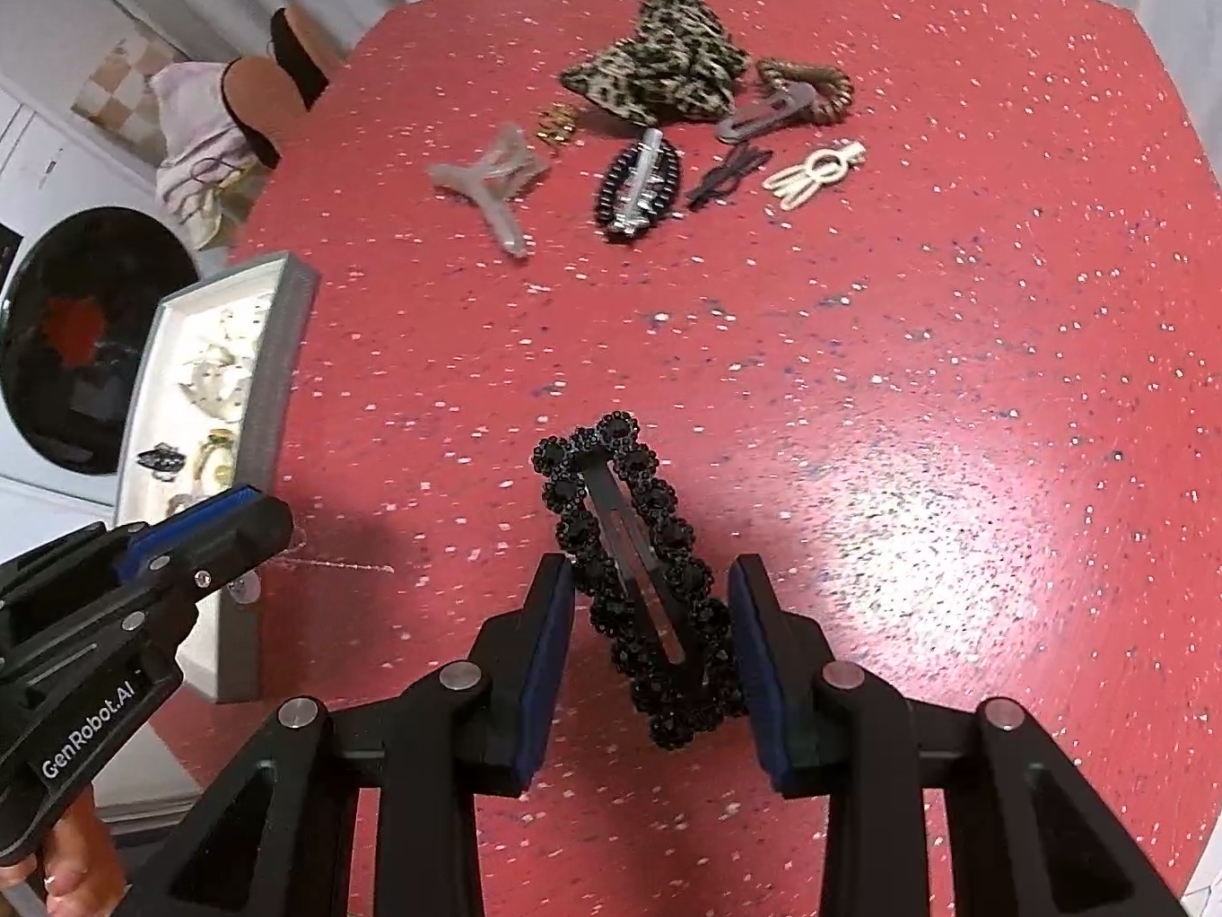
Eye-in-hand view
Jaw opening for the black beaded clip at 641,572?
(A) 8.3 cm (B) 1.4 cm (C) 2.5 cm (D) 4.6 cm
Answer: C
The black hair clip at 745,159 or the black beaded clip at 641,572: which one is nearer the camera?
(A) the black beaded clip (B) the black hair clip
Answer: A
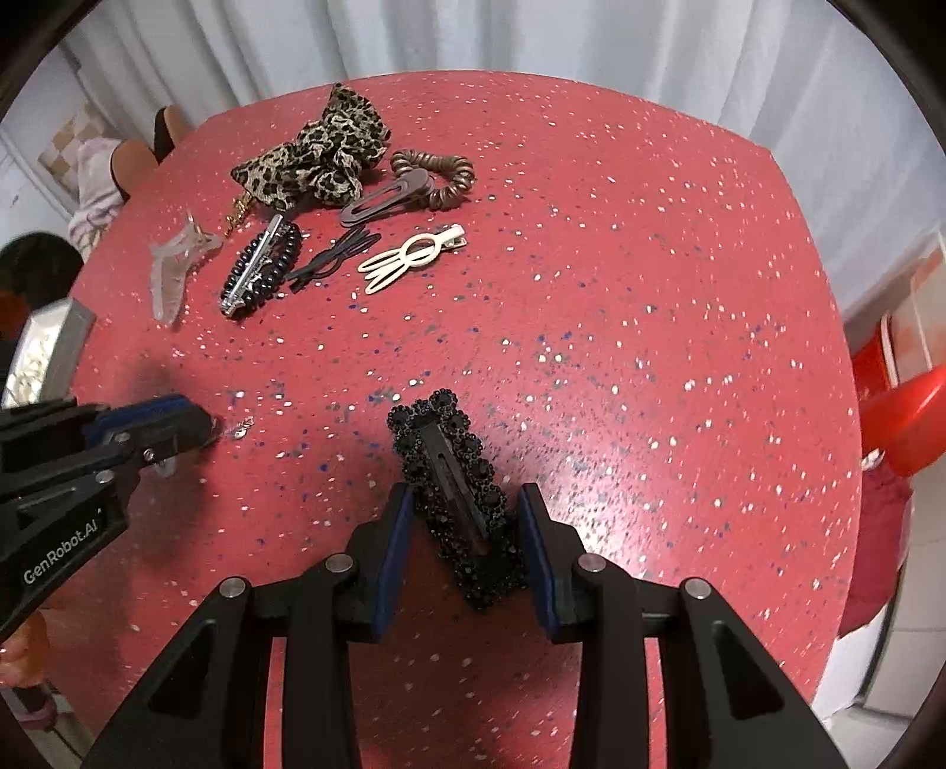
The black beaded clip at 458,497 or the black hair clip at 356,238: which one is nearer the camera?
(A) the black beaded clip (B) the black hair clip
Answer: A
